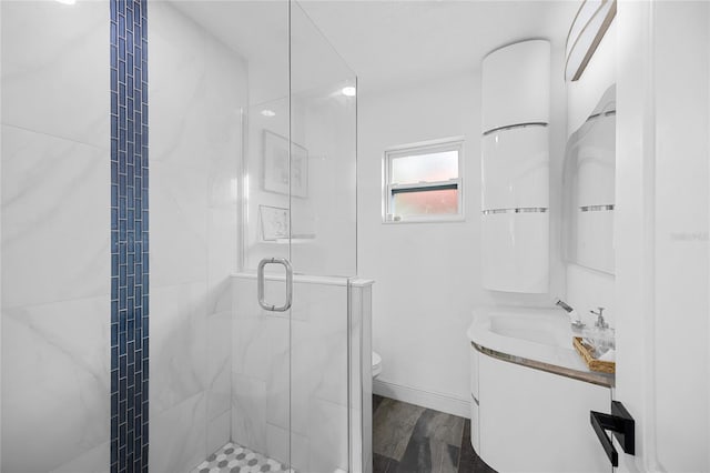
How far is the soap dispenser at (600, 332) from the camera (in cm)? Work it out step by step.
Edges: (592, 310), (612, 354)
Actual size: about 20.4 cm
Apparent size = sqrt((612 - 592)^2 + (354 - 310)^2) = 48 px
Focal length: about 310 px
Depth = focal length * actual size / apparent size = 310 * 20.4 / 48 = 131.8 cm
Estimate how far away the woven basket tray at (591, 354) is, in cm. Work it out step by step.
Edges: (572, 342), (614, 373)
Actual size: about 19.9 cm
Apparent size = sqrt((614 - 572)^2 + (373 - 342)^2) = 52 px
Depth = focal length * actual size / apparent size = 310 * 19.9 / 52 = 118.6 cm
